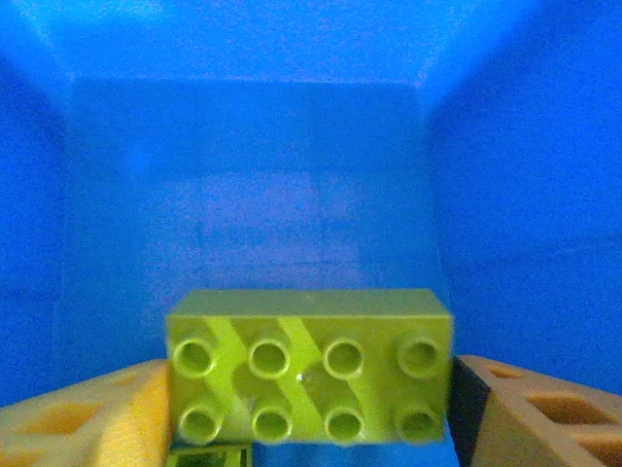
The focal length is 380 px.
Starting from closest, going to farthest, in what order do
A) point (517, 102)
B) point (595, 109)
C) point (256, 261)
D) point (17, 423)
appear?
1. point (17, 423)
2. point (595, 109)
3. point (517, 102)
4. point (256, 261)

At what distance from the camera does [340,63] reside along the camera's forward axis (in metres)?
0.145

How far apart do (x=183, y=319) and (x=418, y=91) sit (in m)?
0.129

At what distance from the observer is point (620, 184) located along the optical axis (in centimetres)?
8.5

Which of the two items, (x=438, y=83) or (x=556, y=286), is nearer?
(x=556, y=286)

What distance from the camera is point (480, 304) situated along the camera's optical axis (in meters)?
0.131

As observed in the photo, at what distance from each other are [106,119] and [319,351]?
11.3cm

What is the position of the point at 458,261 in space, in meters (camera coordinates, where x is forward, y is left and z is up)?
(0.140, -0.056, -0.010)

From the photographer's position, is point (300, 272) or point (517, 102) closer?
point (517, 102)

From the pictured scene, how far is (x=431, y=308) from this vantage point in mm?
88

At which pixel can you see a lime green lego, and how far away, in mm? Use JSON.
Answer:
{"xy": [309, 365], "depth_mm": 85}

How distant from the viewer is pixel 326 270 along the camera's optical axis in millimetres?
137

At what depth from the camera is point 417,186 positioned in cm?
14.9

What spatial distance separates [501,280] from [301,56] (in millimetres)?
105

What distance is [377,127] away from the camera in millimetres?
151

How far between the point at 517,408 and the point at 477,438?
1.7 centimetres

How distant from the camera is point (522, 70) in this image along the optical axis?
0.363 feet

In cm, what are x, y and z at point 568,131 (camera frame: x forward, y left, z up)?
(9.8, -6.8, 2.7)
